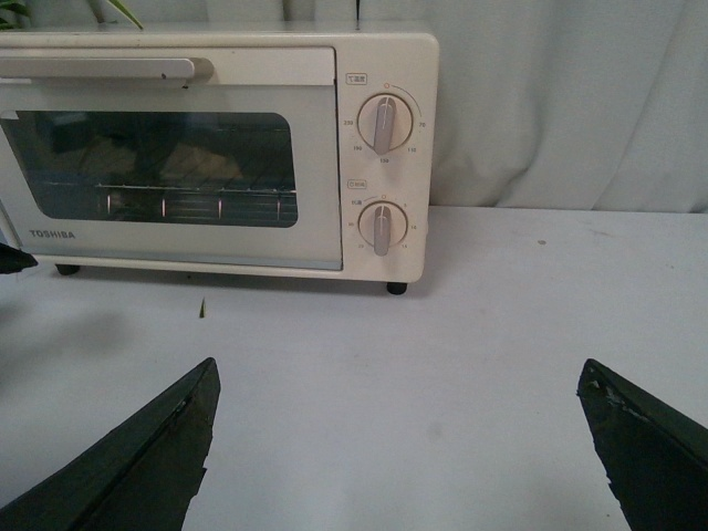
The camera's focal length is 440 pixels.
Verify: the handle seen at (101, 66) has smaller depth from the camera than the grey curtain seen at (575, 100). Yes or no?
Yes.
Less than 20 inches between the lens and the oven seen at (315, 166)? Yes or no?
Yes.
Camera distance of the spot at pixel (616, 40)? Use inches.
16.5 inches.
